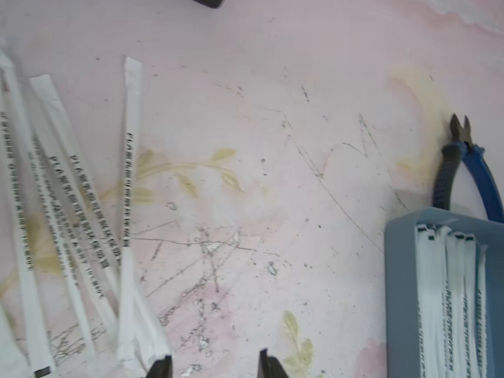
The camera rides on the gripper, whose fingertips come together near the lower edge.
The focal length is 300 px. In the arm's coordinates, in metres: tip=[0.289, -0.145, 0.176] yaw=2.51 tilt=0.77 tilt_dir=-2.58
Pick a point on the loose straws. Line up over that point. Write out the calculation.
Loose straws: at (18, 225)
Going straight down, the gripper lands at: (150, 321)
Error right in the picture ≈ -0.100 m
Error up in the picture ≈ 0.068 m
Picture right, in the arm's axes = (cos(yaw), sin(yaw)) = (cos(2.51), sin(2.51)) = (-0.807, 0.590)
Picture up, in the arm's axes = (-sin(yaw), cos(yaw)) = (-0.590, -0.807)
Move = error right · picture right + error up · picture up = -0.100 · (-0.807, 0.590) + 0.068 · (-0.590, -0.807) = (0.041, -0.114) m
New position = tip + move = (0.289, -0.145) + (0.041, -0.114) = (0.330, -0.259) m
Distance to move = √(0.041² + (-0.114)²) = 0.121 m
Lined up to begin with (within 0.02 m)? 0.121 ≥ 0.02, so no
